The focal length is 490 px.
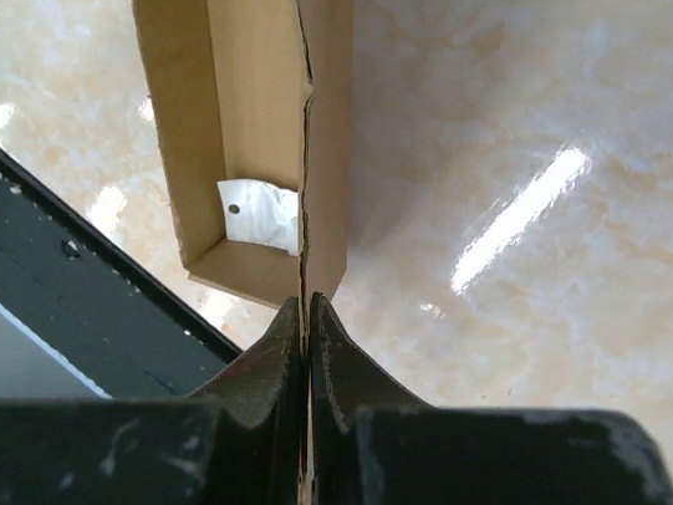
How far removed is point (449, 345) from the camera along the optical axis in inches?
13.19

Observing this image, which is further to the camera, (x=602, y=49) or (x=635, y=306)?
(x=635, y=306)

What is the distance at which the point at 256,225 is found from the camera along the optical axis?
324 millimetres

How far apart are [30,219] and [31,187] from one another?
28mm

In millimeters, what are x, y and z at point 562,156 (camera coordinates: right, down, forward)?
(127, -54, 274)

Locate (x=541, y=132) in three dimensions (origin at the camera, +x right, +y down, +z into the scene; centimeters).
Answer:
(11.4, -6.7, 27.3)

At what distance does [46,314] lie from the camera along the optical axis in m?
0.426

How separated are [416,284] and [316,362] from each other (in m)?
0.236

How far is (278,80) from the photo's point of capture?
0.275 m

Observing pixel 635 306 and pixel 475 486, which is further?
pixel 635 306

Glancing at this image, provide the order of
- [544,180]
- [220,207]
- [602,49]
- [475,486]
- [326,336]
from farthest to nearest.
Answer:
[220,207]
[544,180]
[602,49]
[326,336]
[475,486]

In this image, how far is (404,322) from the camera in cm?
33.8

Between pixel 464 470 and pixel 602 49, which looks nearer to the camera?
pixel 464 470

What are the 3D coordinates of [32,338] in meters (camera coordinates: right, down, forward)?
(-0.283, 0.081, 0.444)

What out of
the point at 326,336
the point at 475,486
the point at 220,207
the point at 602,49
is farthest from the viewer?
the point at 220,207

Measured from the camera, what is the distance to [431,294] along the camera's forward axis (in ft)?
1.068

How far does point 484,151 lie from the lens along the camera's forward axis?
0.932 feet

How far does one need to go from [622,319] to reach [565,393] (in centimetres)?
6.3

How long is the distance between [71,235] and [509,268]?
1.101ft

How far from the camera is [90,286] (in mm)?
402

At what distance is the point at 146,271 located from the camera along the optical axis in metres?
0.387

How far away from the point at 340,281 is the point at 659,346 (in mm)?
198

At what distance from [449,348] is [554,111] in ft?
0.539
